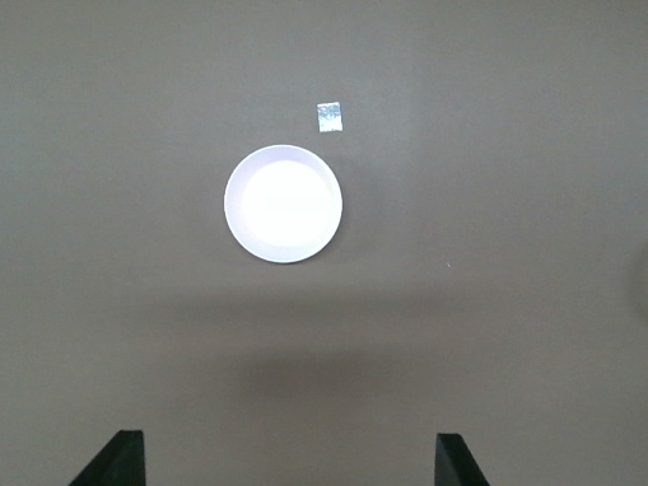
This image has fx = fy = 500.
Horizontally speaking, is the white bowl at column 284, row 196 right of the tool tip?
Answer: no
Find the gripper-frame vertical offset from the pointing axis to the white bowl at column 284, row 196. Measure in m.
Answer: 0.094 metres up.
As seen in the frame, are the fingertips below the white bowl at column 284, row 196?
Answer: Yes.
